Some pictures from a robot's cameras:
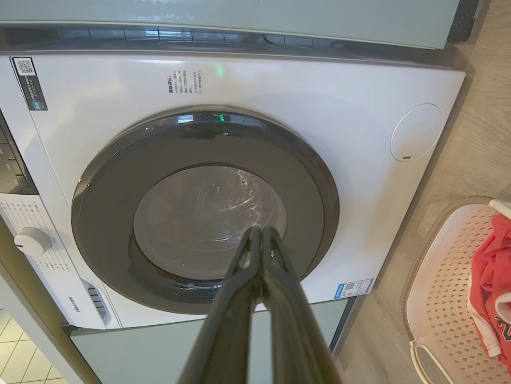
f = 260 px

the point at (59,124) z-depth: 39.2 centimeters.
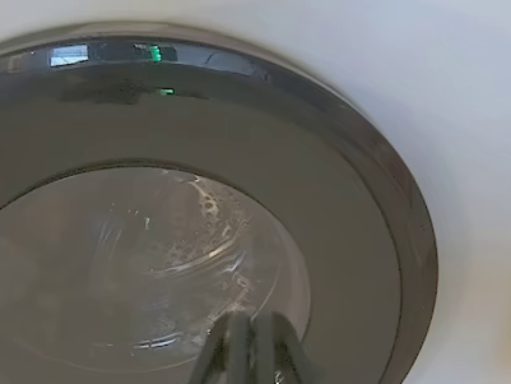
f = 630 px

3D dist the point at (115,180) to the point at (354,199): 18.0 centimeters.
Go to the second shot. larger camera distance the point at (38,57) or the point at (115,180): The point at (115,180).
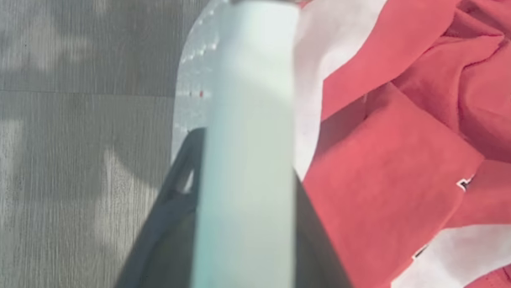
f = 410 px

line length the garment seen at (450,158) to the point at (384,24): 6.3 centimeters.
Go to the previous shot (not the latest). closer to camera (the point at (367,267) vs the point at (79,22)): The point at (79,22).
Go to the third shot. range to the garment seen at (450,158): 17.1 centimeters.
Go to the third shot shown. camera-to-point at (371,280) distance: 17.2 centimeters.
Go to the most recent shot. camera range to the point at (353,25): 17.4 centimeters.
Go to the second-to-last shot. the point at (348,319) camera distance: 53.0 centimeters.
